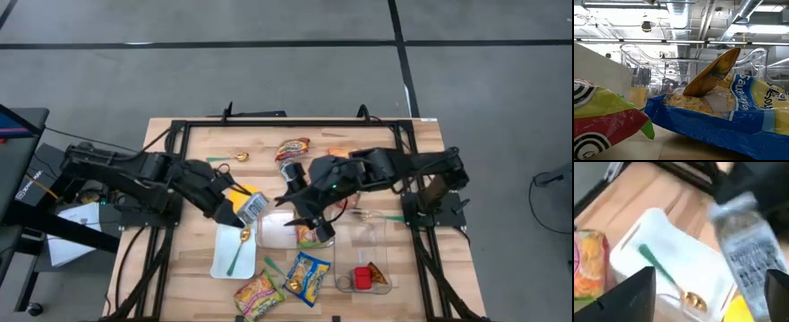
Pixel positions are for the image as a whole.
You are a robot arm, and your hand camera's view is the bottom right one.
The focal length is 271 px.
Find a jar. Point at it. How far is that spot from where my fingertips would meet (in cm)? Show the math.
Where the fingertips would meet: pixel (712, 279), depth: about 10.9 cm
Jar: pixel (748, 256), depth: about 20.6 cm
Ahead = object depth - fingertip depth = 20.6 - 10.9 = 9.7 cm
Right of the fingertips: about 3.7 cm
Down from the fingertips: about -0.1 cm
Straight-line distance = sqrt(ahead^2 + right^2 + down^2) = sqrt(9.7^2 + 3.7^2 + (-0.1)^2) = 10.4 cm
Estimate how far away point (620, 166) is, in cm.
59.7
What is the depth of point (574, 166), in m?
1.655
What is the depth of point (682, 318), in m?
0.418
